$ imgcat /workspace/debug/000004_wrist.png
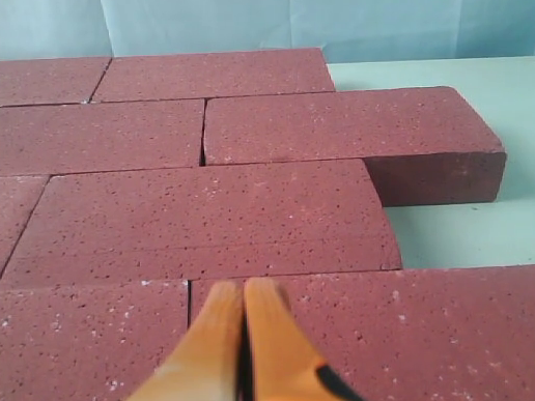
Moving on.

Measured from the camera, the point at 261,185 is 36.7 centimeters away.
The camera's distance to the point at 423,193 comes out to 41.7 centimeters.
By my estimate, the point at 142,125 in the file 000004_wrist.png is 44.2 centimeters from the camera.
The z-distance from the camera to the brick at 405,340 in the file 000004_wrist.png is 26.1 centimeters.
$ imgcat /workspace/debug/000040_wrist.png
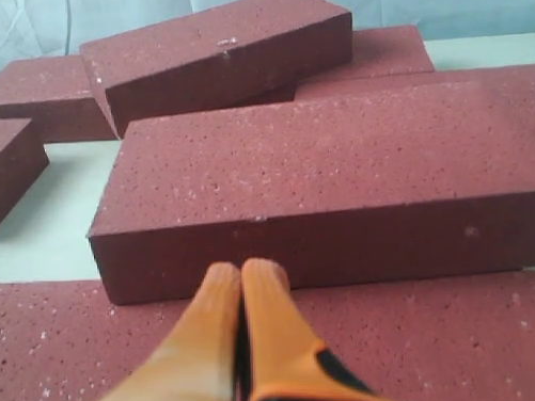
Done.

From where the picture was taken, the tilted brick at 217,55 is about 43.4 centimeters away.
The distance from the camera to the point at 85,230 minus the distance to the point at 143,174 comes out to 12.7 centimeters.
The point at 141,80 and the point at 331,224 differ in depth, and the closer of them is the point at 331,224.
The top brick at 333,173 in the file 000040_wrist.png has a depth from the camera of 28.3 centimeters.
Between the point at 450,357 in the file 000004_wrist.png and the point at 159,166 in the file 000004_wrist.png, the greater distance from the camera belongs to the point at 159,166 in the file 000004_wrist.png.
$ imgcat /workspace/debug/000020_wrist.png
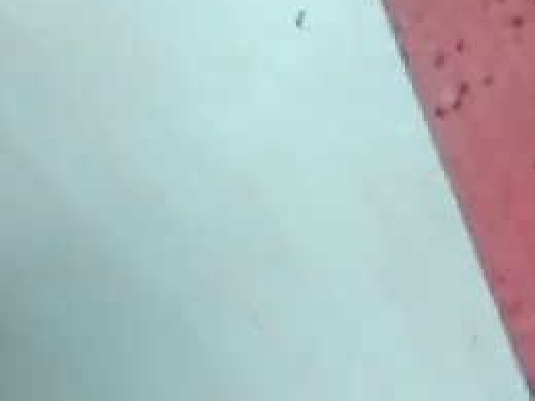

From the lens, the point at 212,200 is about 26.7 centimeters away.
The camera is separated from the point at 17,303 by 30.8 centimeters.
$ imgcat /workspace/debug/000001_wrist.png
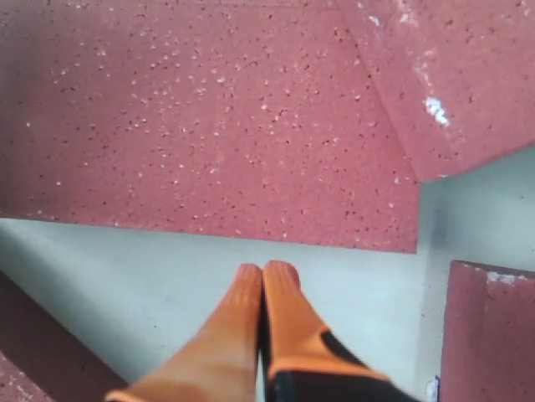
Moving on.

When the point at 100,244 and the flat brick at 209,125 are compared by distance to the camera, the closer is the flat brick at 209,125.
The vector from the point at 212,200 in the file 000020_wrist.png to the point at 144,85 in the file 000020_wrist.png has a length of 3.7 centimeters.
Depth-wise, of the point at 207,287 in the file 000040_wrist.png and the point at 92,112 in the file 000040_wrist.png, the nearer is the point at 207,287 in the file 000040_wrist.png.
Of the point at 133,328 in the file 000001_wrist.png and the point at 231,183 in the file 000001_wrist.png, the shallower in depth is the point at 231,183 in the file 000001_wrist.png.
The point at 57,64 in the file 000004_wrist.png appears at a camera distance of 55.3 centimeters.
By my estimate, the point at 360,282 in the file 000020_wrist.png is 24.6 centimeters from the camera.
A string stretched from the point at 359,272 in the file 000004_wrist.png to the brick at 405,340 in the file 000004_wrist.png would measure 5.0 centimeters.
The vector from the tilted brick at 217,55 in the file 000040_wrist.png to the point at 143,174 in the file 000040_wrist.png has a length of 17.1 centimeters.
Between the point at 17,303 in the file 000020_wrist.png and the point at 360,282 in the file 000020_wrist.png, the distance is 11.5 centimeters.
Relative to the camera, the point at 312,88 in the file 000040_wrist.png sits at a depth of 47.0 centimeters.
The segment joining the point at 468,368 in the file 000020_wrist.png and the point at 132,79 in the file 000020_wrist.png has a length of 11.9 centimeters.
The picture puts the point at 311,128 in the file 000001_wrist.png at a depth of 18.9 centimeters.
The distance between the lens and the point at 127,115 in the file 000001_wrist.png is 19.6 centimeters.
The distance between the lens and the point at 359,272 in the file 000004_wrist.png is 29.8 centimeters.
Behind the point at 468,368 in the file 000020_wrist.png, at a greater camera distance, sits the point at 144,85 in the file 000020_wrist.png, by 4.3 centimeters.
